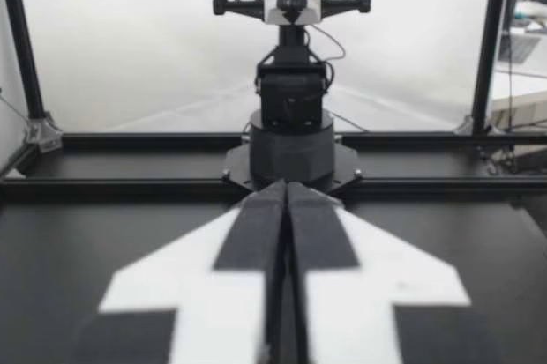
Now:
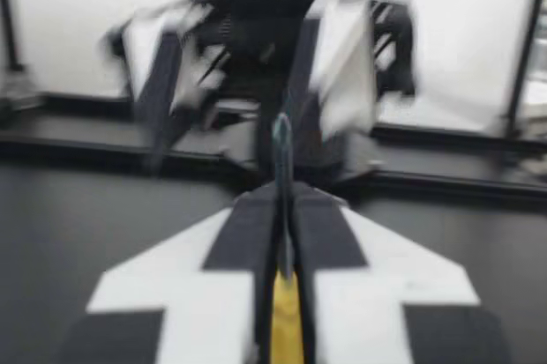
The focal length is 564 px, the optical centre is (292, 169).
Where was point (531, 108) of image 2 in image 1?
[499, 103]
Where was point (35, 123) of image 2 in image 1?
[58, 165]
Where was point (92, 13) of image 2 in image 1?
[98, 60]
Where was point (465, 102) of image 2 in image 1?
[438, 105]
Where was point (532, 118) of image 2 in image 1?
[500, 112]
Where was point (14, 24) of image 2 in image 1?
[32, 78]
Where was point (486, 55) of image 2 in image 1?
[452, 62]
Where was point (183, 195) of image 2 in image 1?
[196, 217]
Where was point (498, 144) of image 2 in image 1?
[470, 141]
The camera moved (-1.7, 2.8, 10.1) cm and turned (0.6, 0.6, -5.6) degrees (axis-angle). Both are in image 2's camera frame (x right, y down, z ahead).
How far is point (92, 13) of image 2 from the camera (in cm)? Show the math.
In image 1: (98, 60)
Lens distortion: small
Corrected for the turn = (98, 60) rotated by (-0.6, -0.6, 5.6) degrees = (103, 47)
Disparity in y = 47 - 13 = 34 px
Pixels from centre = 47 - 169 = -122 px
Depth = (focal length * move down - pixels from centre * move ahead) / disparity = (564 * 2.8 - (-122) * 10.1) / 34 = (1579.2 - (-1232.2)) / 34 = 2811.4 / 34 = 82.7 cm
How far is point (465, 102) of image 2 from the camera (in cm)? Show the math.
In image 1: (438, 105)
Lens distortion: small
Corrected for the turn = (438, 105) rotated by (-0.6, -0.6, 5.6) degrees = (437, 125)
Disparity in x = 437 - 465 = -28 px
Pixels from centre = 437 - 292 = 145 px
Depth = (focal length * move right - pixels from centre * move ahead) / disparity = (564 * (-1.7) - 145 * 10.1) / (-28) = (-958.8 - 1464.5) / (-28) = -2423.3 / (-28) = 86.5 cm
